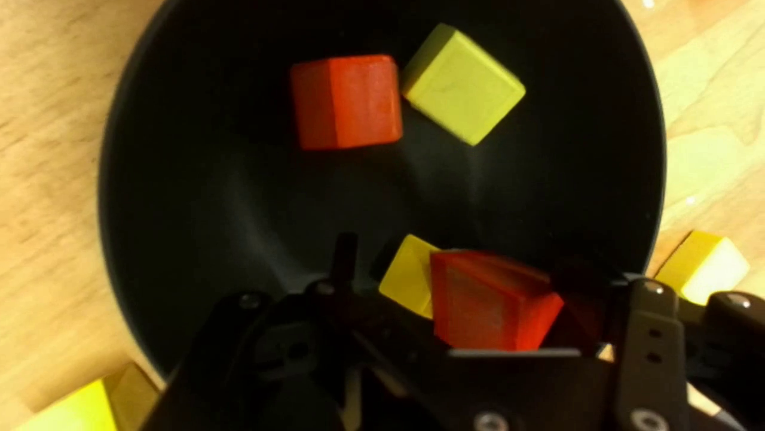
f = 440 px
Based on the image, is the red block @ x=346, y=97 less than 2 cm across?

no

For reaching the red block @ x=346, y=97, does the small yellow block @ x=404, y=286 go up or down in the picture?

up

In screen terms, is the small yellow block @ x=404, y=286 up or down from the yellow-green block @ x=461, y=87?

down

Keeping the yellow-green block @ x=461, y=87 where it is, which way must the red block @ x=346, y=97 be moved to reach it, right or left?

right

